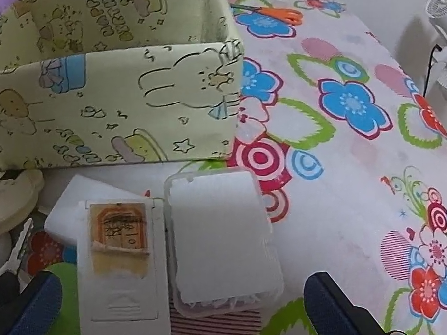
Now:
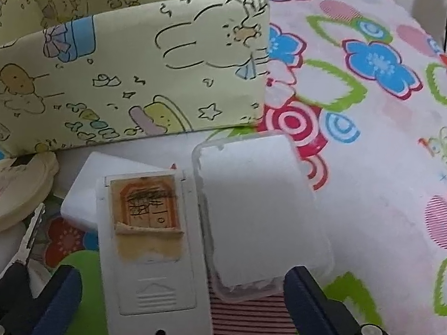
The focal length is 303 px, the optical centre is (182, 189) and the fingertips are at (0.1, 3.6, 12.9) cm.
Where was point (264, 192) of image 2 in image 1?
[225, 223]
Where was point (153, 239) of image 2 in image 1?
[123, 257]
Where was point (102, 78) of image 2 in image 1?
[89, 110]
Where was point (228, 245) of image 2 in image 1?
[191, 267]
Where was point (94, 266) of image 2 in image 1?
[72, 277]
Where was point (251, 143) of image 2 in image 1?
[217, 178]
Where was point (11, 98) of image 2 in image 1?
[6, 119]
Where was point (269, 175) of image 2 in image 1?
[230, 208]
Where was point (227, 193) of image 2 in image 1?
[192, 222]
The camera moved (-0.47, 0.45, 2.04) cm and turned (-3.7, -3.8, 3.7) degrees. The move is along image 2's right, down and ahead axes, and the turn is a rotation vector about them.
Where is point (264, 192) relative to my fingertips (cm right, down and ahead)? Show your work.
Match in image 1: (225, 223)
Lens distortion: too large to triangulate
Depth: about 14.6 cm
Right of the camera = (x - centre x) * depth / focal length = (264 - 182) * 14.6 / 303 = 4.0 cm
Down from the camera = (y - centre y) * depth / focal length = (192 - 189) * 14.6 / 303 = 0.1 cm
Offset = (right, down, depth) - fingertips = (4.0, 0.1, 14.6) - (0.1, 3.6, 12.9) = (3.9, -3.5, 1.7) cm
If I closed now, would that point be between the fingertips? no
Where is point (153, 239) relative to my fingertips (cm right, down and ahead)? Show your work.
Match in image 1: (123, 257)
Lens distortion: small
Without the rotation = (123, 257) rotated by (3.7, 3.8, -3.7) degrees = (148, 239)
Disparity in x = 148 - 153 = -5 px, too small to triangulate
Depth: about 12.4 cm
Right of the camera = (x - centre x) * depth / focal length = (153 - 182) * 12.4 / 303 = -1.2 cm
Down from the camera = (y - centre y) * depth / focal length = (239 - 189) * 12.4 / 303 = 2.0 cm
Offset = (right, down, depth) - fingertips = (-1.2, 2.0, 12.4) - (0.1, 3.6, 12.9) = (-1.3, -1.6, -0.5) cm
If I closed now, would that point be between the fingertips? maybe
